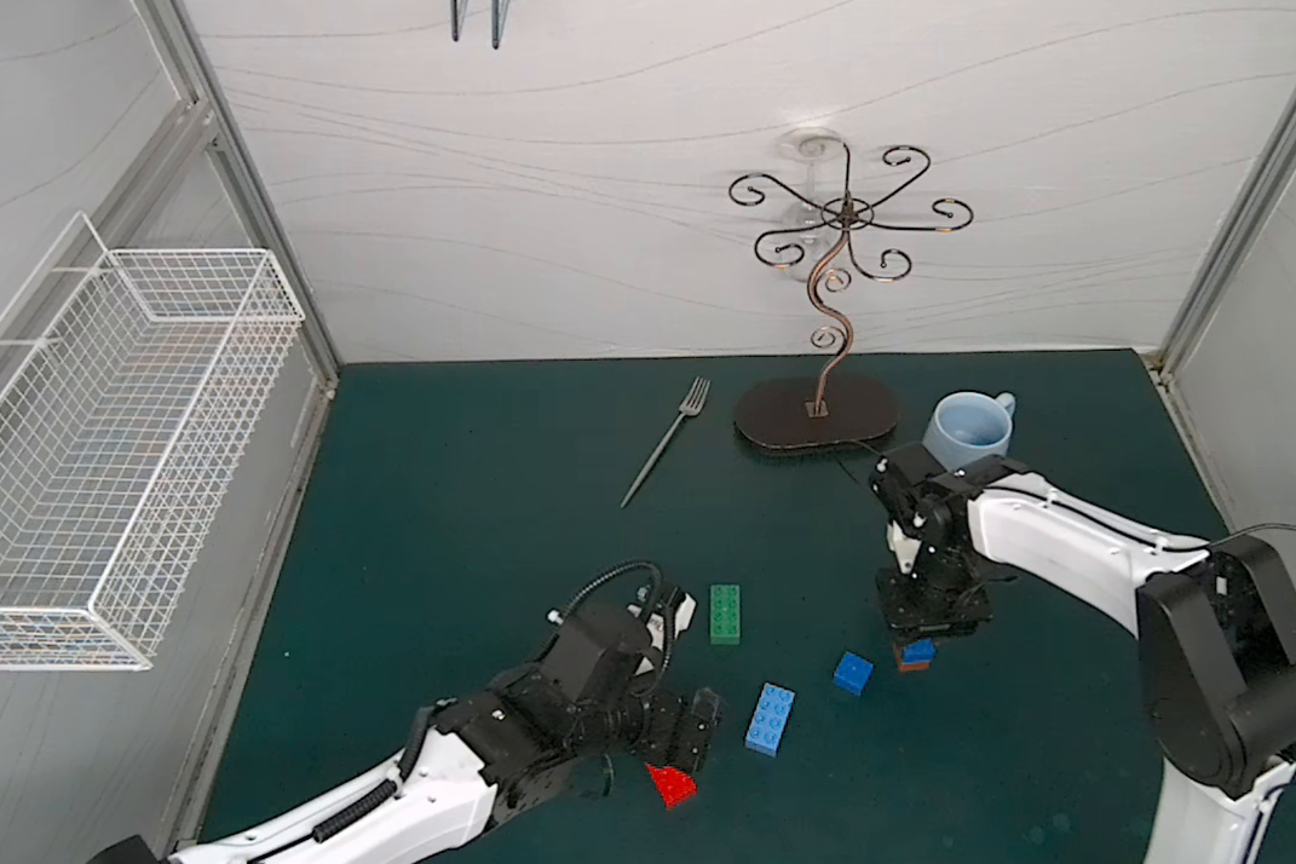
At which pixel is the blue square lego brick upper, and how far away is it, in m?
(853, 672), 0.927 m
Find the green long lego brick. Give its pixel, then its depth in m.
(724, 599), 0.982 m
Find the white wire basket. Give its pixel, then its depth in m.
(51, 511), 0.688 m
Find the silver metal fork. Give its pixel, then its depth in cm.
(696, 397), 119.3 cm
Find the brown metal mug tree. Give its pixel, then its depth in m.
(798, 414), 1.168 m
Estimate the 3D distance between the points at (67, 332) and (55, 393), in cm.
5.3
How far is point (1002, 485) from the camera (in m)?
0.696
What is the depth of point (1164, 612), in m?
0.509
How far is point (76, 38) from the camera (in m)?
0.779
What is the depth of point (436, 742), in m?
0.575
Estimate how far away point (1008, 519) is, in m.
0.662
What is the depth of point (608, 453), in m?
1.125
